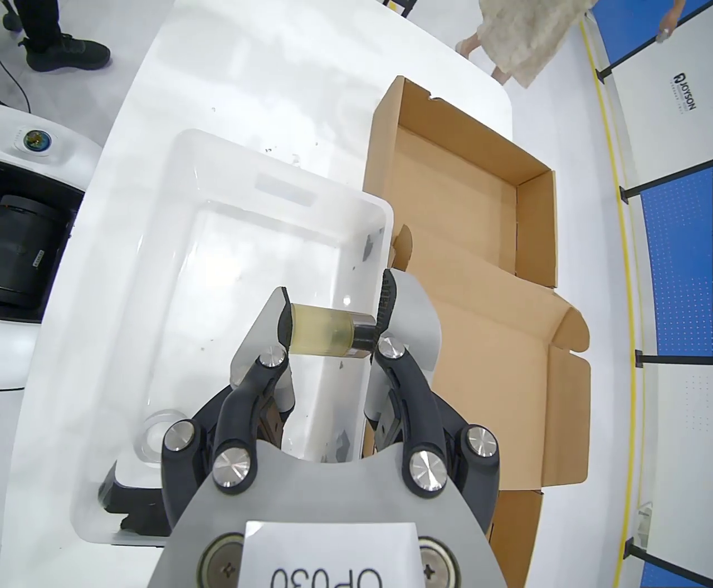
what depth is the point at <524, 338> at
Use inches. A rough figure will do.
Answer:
Close to 15 inches.
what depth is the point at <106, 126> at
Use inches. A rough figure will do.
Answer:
Close to 35 inches.
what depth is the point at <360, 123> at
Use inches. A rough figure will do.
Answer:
Close to 15 inches.
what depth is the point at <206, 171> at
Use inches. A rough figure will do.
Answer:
Close to 10 inches.
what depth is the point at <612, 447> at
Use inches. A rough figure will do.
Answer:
Close to 61 inches.
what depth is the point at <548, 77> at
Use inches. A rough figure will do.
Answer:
Close to 75 inches.
